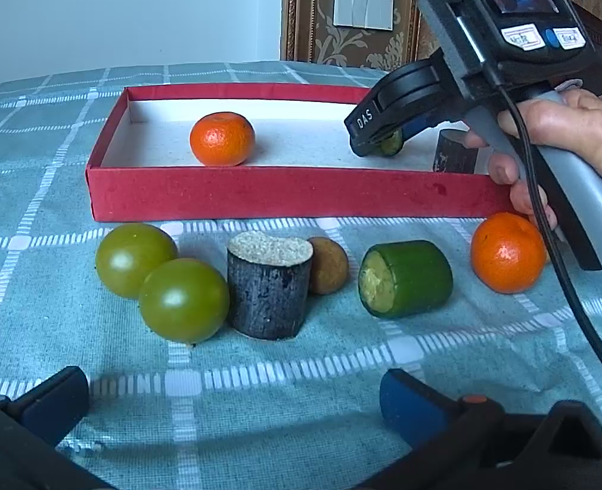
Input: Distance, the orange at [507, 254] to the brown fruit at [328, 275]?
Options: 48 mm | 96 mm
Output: 96 mm
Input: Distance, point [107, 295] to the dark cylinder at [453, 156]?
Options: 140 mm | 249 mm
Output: 249 mm
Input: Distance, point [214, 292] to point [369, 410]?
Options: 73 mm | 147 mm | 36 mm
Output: 73 mm
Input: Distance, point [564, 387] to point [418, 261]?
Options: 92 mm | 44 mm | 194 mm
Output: 92 mm
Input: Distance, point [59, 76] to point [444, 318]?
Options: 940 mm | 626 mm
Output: 626 mm
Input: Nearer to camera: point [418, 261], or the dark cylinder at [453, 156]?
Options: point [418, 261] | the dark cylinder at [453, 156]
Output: point [418, 261]
